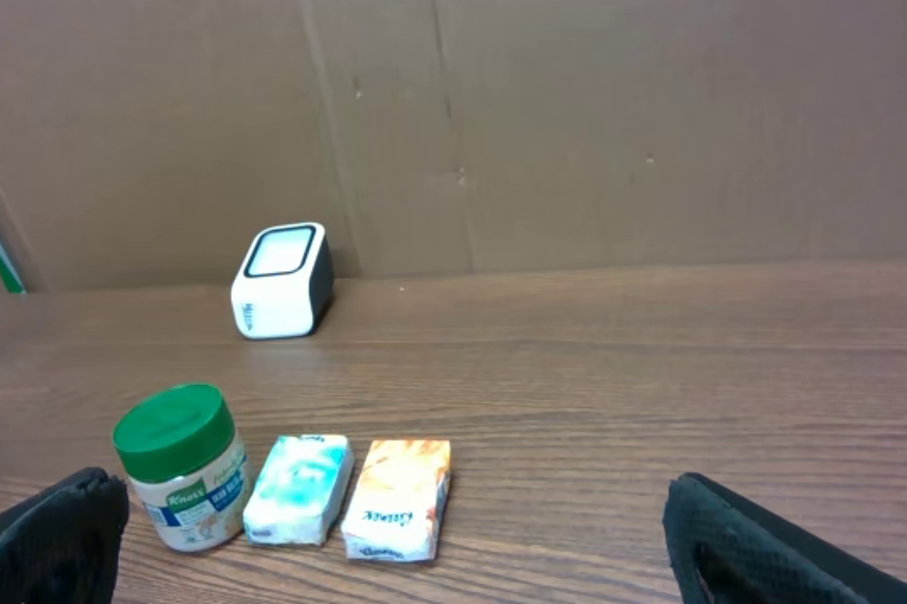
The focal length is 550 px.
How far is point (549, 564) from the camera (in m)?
0.289
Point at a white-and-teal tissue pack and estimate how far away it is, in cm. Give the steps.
Pixel: (293, 510)
Edges: (278, 544), (323, 435)
Span in the image = √((323 - 278)² + (544 - 435)²) = 118 px
Actual span ≈ 7.4 cm
Depth = focal length · actual span / span in the image = 550 · 7.4 / 118 = 34.5 cm
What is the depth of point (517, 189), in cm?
59.8
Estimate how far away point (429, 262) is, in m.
0.671
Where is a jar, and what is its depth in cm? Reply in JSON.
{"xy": [179, 446], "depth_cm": 30.6}
